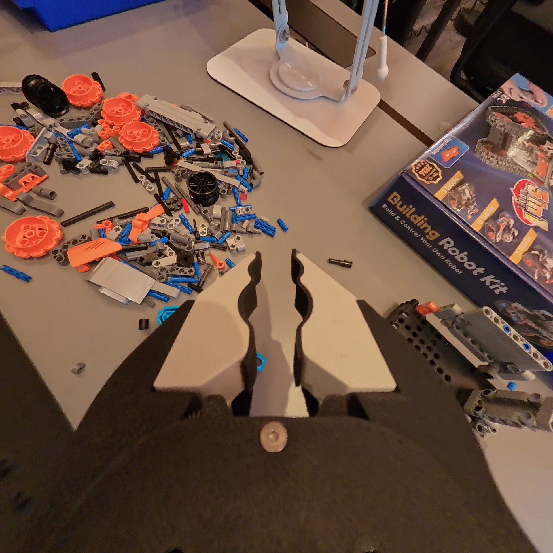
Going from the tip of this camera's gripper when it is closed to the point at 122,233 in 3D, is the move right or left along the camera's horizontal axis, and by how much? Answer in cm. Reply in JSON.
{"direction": "left", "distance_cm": 14.4}

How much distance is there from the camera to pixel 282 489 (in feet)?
0.14

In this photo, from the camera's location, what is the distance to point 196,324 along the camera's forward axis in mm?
82

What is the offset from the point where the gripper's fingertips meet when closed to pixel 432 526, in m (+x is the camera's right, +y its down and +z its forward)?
(0.025, 0.056, -0.114)

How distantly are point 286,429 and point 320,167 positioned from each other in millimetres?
300

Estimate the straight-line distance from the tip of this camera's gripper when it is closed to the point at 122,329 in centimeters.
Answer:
14.7

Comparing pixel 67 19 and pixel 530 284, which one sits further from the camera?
pixel 67 19

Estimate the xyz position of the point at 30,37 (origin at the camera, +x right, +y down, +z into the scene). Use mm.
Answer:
(-312, -302, 294)

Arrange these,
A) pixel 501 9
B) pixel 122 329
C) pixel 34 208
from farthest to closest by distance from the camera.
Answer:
1. pixel 501 9
2. pixel 34 208
3. pixel 122 329

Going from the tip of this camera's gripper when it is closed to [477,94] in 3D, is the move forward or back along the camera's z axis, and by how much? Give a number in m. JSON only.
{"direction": "forward", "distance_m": 0.799}

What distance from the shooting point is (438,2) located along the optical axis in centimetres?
205.6

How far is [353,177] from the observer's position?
0.965ft

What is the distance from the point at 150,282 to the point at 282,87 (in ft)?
1.04

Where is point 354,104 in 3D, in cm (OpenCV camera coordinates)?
(11.4, -25.1, 33.9)

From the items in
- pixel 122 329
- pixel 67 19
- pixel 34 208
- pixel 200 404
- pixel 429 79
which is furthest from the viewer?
pixel 429 79

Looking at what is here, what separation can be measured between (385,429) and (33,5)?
0.53 meters

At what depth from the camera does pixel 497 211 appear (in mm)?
223

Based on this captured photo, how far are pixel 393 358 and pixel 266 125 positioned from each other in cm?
32.6

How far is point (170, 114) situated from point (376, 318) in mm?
309

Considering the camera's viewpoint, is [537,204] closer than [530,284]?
No

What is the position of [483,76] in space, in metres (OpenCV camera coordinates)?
(0.808, -0.784, 0.908)

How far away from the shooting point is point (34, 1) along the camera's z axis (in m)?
0.28

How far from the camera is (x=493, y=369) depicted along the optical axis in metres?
0.19

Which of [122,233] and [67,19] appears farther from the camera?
[67,19]

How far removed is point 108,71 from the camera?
29.4 centimetres

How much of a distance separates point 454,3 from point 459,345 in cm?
198.2

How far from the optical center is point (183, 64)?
320 mm
